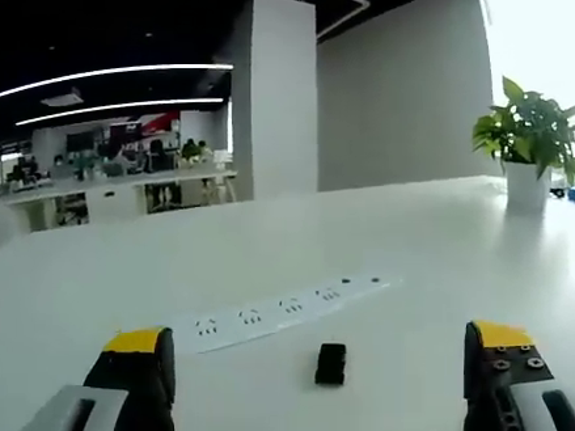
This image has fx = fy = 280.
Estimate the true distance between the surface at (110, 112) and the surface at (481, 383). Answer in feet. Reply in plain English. I get 20.1 ft.
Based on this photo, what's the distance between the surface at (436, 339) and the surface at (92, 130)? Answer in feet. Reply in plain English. 16.9 ft
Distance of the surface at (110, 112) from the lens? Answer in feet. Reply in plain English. Close to 14.8 ft.
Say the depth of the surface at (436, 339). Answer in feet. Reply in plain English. Roughly 0.6 ft.
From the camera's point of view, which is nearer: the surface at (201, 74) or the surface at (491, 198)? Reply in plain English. The nearer one is the surface at (491, 198).
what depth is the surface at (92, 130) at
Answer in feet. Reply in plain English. About 12.1 ft.
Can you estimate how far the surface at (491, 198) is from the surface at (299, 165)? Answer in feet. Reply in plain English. Best guess: 6.5 ft.
